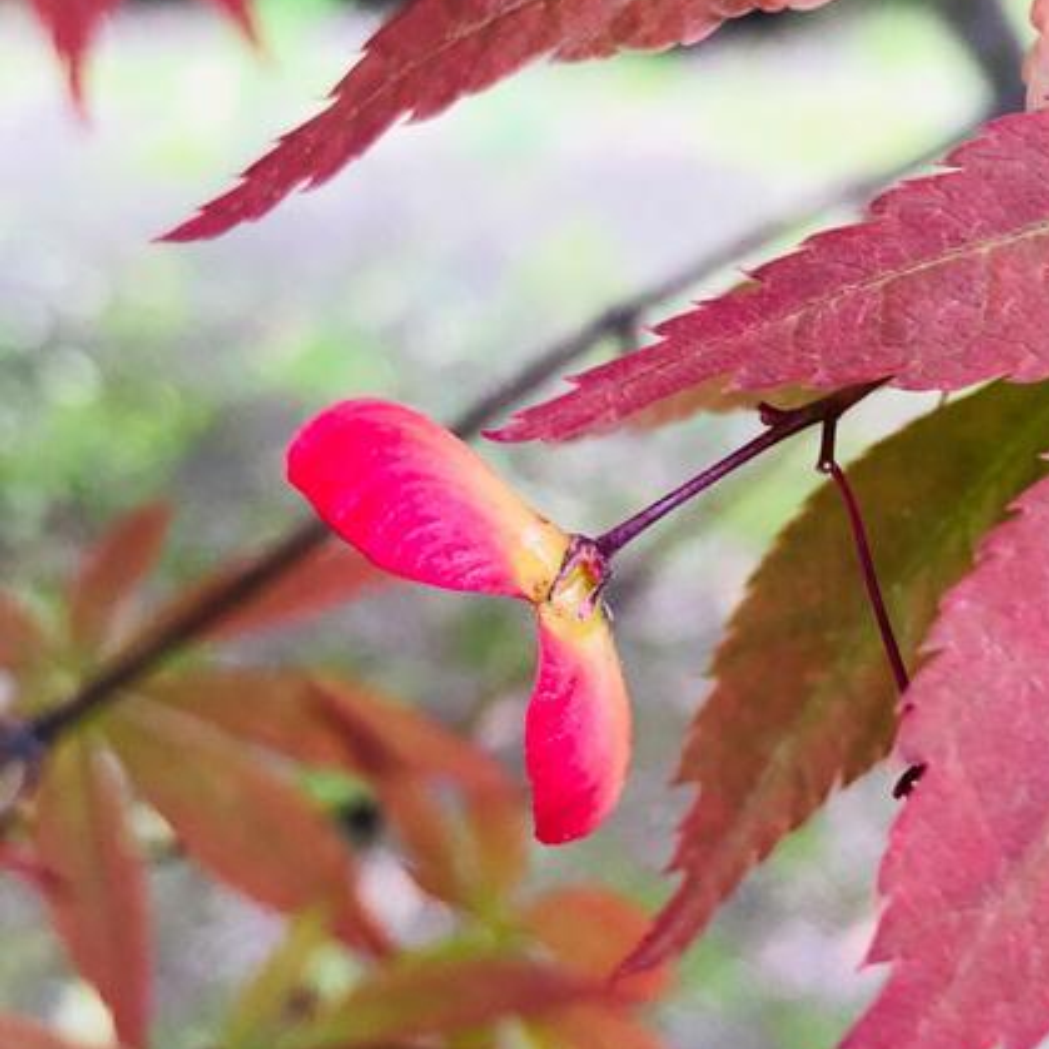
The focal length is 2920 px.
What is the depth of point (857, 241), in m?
0.15
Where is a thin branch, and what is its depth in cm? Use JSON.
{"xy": [864, 557], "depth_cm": 16.8}
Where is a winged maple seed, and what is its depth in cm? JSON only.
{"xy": [489, 557], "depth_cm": 15.1}
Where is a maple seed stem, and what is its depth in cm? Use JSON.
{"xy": [729, 464], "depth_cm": 15.5}
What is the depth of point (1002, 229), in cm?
15.1
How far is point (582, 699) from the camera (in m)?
0.15
